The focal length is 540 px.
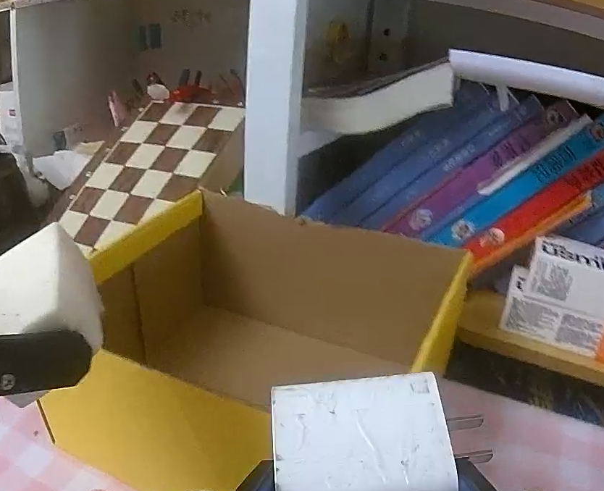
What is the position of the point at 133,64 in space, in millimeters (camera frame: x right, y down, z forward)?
(-274, -300, 815)

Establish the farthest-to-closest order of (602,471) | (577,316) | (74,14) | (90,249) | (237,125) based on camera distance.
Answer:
1. (74,14)
2. (237,125)
3. (90,249)
4. (577,316)
5. (602,471)

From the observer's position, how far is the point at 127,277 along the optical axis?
0.397 m

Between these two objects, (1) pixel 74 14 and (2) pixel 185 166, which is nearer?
(2) pixel 185 166

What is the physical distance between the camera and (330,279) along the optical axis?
17.37 inches

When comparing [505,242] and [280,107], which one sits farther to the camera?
[505,242]

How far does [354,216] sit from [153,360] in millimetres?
230

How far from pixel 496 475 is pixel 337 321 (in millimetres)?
185

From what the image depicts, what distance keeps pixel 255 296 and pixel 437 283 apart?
0.167m

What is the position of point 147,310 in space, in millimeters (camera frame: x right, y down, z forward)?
(-127, 50, 430)

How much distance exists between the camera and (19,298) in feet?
0.553

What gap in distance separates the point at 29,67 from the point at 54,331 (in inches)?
24.09

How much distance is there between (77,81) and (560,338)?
701mm

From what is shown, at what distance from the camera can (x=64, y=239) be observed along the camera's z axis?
0.625ft

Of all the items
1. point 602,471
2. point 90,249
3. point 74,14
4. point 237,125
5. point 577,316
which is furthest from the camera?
point 74,14

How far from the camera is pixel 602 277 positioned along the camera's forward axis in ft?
1.231

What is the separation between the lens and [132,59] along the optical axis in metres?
0.810

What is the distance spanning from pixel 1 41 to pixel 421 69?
90.2 centimetres

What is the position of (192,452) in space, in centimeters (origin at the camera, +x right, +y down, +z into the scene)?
(-6.0, 10.8, 26.8)

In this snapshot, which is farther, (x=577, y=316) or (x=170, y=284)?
(x=170, y=284)

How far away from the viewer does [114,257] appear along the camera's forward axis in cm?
37.6

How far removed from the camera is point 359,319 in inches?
17.49

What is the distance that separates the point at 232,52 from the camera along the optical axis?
29.38 inches
